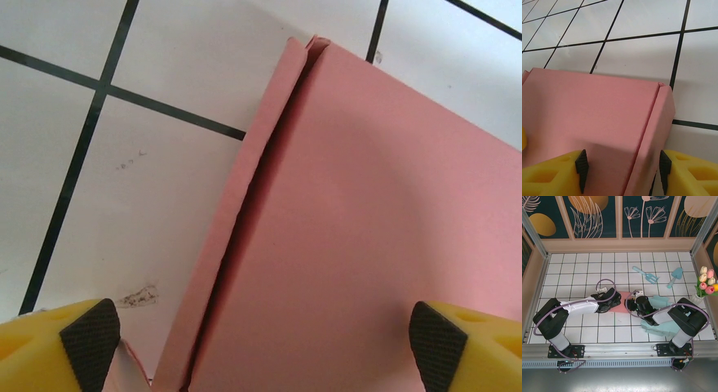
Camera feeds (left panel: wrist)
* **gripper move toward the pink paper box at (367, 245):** right 1.2 inches / up 0.8 inches / forward 0.3 inches
